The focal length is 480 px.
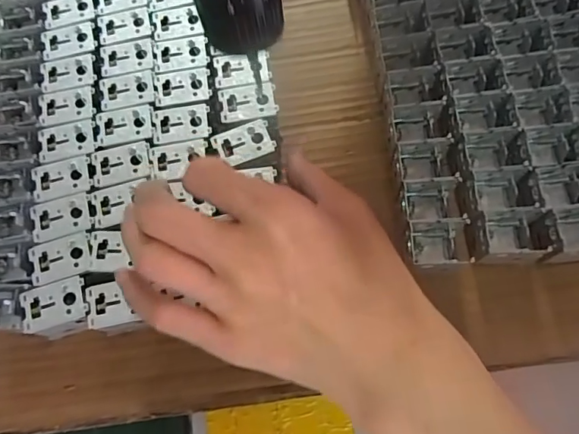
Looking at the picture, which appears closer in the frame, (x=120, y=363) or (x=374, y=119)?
(x=120, y=363)

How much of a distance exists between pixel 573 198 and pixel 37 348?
0.998ft

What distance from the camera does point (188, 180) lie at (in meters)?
0.208

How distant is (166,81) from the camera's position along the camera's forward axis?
284mm

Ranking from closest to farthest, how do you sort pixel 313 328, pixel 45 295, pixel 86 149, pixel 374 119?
pixel 313 328, pixel 45 295, pixel 86 149, pixel 374 119

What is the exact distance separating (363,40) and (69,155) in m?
0.196

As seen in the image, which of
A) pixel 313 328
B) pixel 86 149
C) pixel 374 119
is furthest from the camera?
pixel 374 119

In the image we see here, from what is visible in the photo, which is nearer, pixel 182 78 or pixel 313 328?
pixel 313 328

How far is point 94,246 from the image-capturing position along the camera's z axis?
0.255 meters

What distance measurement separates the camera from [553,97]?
269mm

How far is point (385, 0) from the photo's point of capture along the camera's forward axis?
0.306 metres

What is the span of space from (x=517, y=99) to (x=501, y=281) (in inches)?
4.06

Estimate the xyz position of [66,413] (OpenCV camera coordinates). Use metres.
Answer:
(-0.119, 0.105, 0.256)

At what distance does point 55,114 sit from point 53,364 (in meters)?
0.143

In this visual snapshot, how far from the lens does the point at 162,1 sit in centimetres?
30.0

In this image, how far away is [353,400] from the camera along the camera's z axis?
0.197 meters

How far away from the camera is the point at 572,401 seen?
0.909ft

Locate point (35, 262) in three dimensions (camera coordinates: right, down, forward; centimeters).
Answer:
(-13.5, 2.4, 25.5)

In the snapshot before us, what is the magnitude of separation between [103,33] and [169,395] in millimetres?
218

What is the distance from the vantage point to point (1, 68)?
0.295m

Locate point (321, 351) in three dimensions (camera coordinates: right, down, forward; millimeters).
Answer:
(13, 55, 196)

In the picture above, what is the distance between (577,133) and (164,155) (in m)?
0.226
